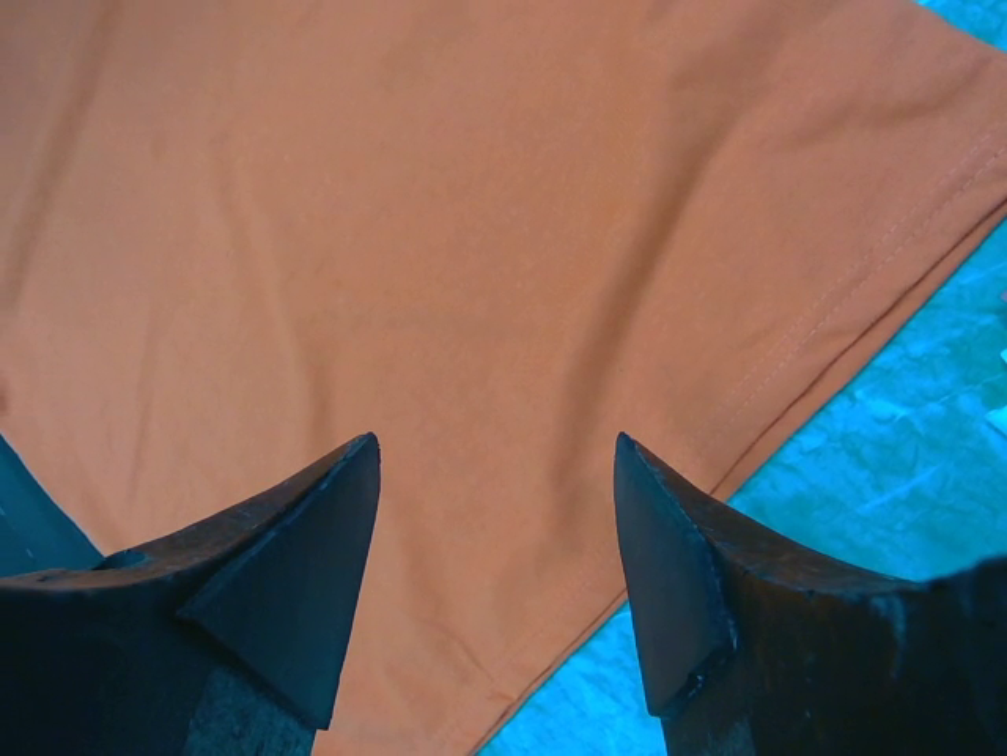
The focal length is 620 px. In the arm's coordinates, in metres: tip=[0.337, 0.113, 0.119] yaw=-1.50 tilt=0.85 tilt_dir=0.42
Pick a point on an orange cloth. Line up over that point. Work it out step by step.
Orange cloth: at (491, 235)
Going straight down, the gripper lands at: (603, 397)
Gap right in the image ≈ -0.048 m
Gap up in the image ≈ 0.066 m
Image right, in the arm's axes = (cos(yaw), sin(yaw)) = (cos(-1.50), sin(-1.50)) = (0.071, -0.997)
Image up, in the arm's axes = (-sin(yaw), cos(yaw)) = (0.997, 0.071)
Move = gap right * image right + gap up * image up = -0.048 * (0.071, -0.997) + 0.066 * (0.997, 0.071) = (0.062, 0.053) m
Goal = tip + move = (0.337, 0.113) + (0.062, 0.053) = (0.399, 0.166) m
Length of the move = sqrt(0.062^2 + 0.053^2) = 0.082 m
Lined up to begin with (within 0.02 m)? 0.082 >= 0.02, so no
